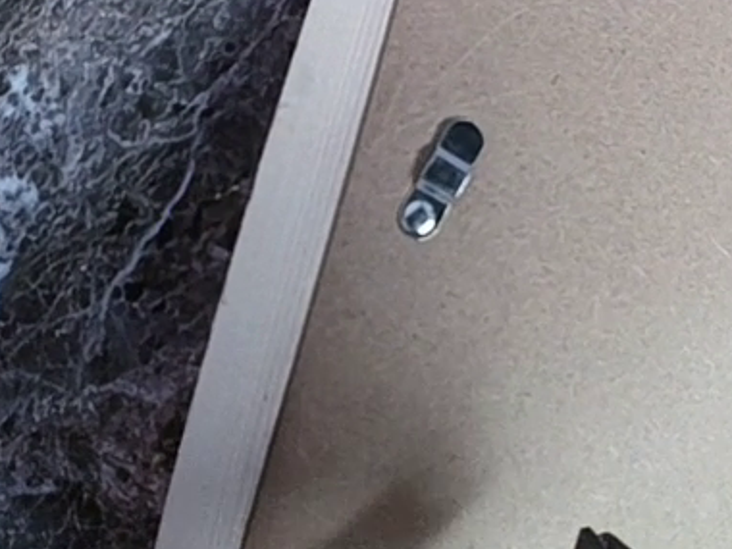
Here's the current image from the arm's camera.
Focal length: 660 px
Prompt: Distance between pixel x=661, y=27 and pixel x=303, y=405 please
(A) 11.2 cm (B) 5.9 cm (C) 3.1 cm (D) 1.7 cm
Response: A

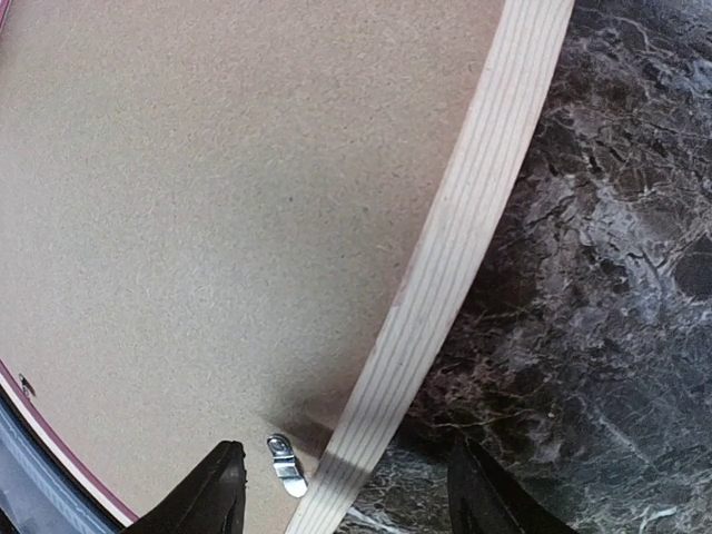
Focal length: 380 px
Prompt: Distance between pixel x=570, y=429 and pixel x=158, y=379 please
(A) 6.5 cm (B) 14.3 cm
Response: B

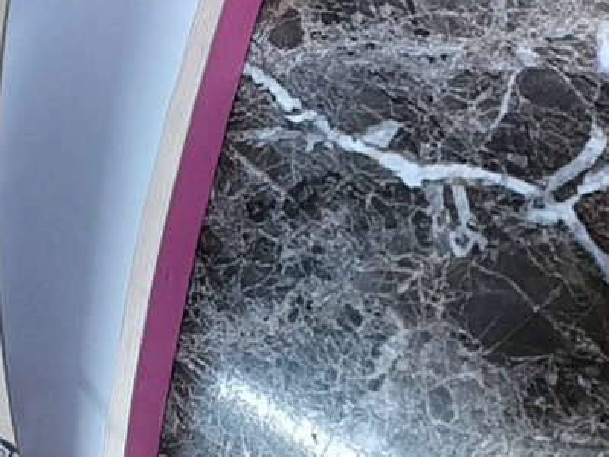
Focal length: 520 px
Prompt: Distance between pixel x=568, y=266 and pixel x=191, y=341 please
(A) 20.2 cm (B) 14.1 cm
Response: B

